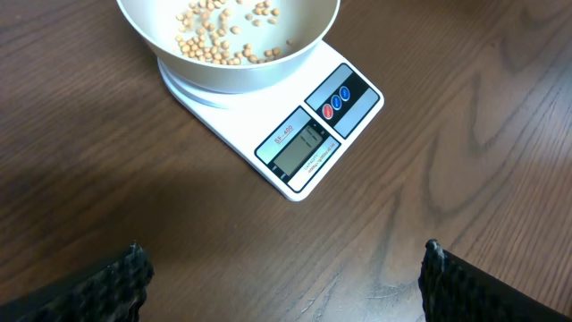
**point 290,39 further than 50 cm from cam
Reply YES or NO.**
NO

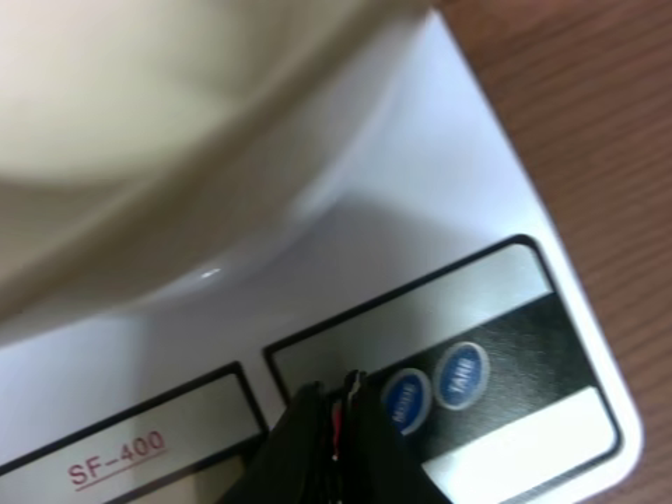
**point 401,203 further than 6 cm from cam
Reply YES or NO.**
YES

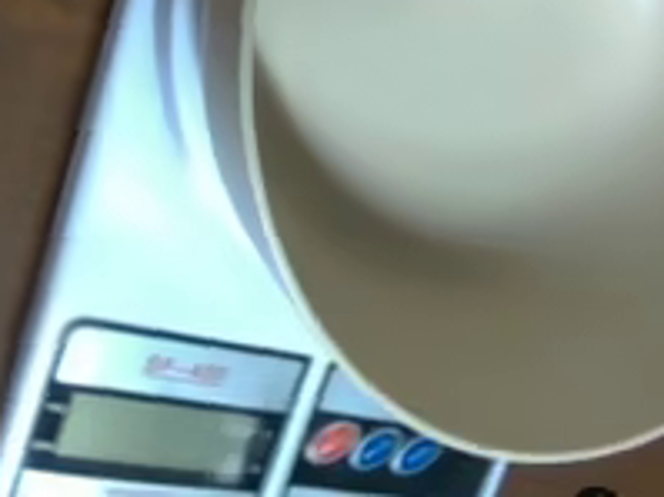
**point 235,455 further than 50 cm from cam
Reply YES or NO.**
NO

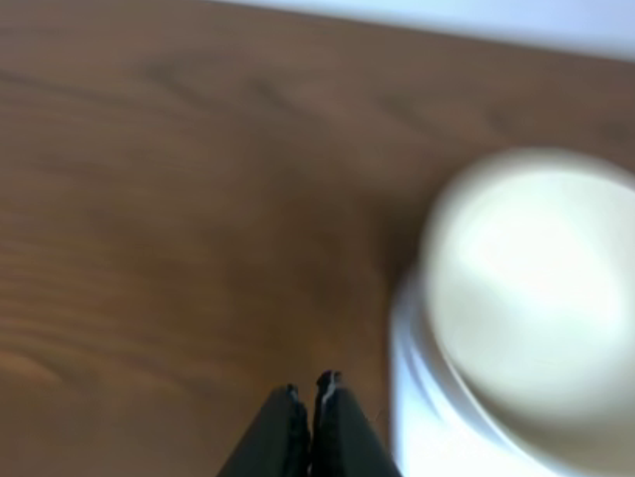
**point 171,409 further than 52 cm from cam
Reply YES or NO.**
NO

